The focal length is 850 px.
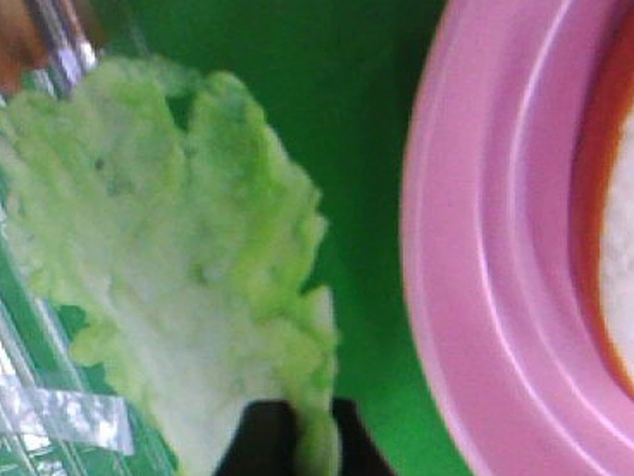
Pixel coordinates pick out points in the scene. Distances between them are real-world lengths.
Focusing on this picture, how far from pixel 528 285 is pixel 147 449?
0.099 meters

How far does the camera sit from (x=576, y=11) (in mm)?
143

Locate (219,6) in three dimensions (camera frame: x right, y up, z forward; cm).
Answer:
(-1.8, 4.3, 15.9)

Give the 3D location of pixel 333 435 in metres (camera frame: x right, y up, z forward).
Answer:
(0.002, -0.024, 0.103)

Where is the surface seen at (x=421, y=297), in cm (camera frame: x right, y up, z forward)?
(1.8, -1.0, 14.7)

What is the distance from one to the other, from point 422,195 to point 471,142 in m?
0.014

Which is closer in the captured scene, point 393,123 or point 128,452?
point 393,123

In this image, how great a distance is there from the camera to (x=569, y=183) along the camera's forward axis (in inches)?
6.30

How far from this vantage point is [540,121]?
0.502 feet

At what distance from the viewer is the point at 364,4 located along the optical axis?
156 mm

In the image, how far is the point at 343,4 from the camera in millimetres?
157

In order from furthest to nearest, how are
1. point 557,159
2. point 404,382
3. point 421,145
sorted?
point 404,382 > point 557,159 > point 421,145

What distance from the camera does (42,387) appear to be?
0.198 metres

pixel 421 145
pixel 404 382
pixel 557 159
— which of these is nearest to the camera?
pixel 421 145

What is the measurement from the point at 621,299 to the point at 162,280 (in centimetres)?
8.2

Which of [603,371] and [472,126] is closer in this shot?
[472,126]

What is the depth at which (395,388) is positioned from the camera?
19.1 cm

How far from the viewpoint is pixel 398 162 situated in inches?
6.64

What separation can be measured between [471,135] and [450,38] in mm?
23

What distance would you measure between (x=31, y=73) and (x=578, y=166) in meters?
0.104

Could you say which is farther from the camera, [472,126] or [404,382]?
[404,382]

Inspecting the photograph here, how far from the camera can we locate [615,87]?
145 millimetres
